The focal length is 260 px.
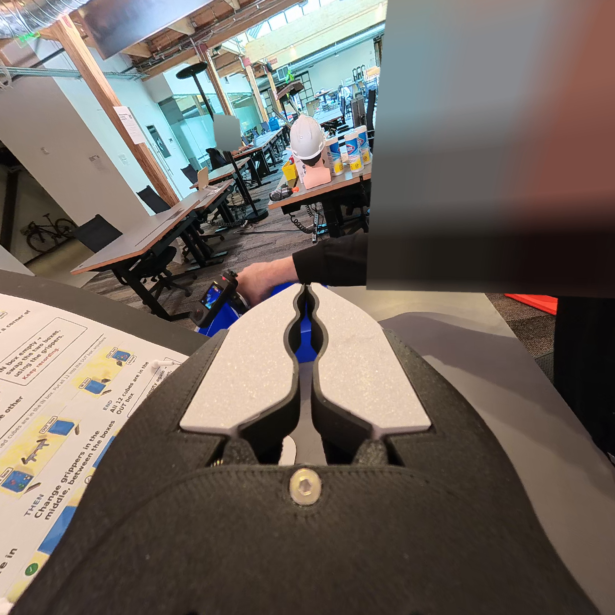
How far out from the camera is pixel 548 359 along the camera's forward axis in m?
0.46

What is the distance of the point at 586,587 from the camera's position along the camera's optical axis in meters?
0.24

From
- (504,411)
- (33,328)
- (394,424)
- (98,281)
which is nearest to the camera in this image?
(394,424)

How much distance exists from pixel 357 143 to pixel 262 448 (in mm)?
1828

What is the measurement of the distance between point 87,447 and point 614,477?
55.6 cm

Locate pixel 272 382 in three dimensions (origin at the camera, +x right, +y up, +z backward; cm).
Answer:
(-1.0, -2.2, -7.4)

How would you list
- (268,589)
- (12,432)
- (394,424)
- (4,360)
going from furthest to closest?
(4,360) > (12,432) > (394,424) > (268,589)

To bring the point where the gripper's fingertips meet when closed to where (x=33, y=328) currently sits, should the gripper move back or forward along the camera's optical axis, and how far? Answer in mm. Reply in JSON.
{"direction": "forward", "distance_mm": 147}

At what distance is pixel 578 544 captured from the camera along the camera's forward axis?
26.1 centimetres

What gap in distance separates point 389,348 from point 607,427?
1.313 feet

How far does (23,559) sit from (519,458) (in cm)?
49.4

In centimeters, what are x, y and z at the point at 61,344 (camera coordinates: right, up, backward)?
(-27.8, -4.2, -29.1)

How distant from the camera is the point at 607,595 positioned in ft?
0.77

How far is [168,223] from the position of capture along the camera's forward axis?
2.41m

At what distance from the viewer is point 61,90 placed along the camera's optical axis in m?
4.69

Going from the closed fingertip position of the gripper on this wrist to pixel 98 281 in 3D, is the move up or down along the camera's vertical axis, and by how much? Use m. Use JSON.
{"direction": "up", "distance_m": 0.425}

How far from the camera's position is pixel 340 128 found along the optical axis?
4392mm

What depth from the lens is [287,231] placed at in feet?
11.16

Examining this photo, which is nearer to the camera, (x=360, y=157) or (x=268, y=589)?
(x=268, y=589)

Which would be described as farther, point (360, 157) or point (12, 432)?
point (360, 157)

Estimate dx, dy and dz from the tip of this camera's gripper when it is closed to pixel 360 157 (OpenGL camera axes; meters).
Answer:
(0.326, 0.917, -1.452)

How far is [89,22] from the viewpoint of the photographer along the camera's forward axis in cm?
310.2

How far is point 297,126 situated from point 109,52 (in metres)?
3.66

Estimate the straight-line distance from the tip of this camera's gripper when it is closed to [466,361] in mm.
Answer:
416

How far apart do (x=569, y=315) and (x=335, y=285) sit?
0.35 metres

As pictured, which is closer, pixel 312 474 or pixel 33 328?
pixel 312 474

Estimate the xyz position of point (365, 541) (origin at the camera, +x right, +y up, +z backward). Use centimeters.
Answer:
(1.0, -3.8, -4.2)
